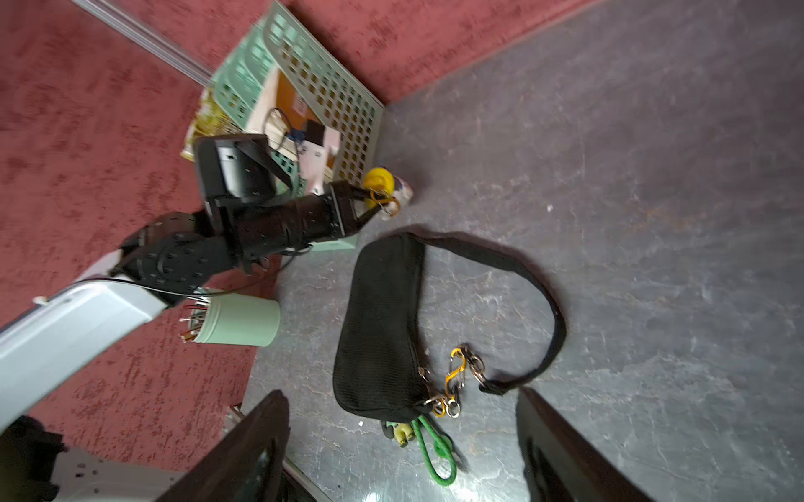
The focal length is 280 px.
How far to go forward till I'm level with the decoration at (395,202)? In cm, please. Answer in JSON.
=> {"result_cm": 36.4}
Gripper aimed at the decoration at (395,202), within 2.3cm? Answer in JSON.
=> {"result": false}
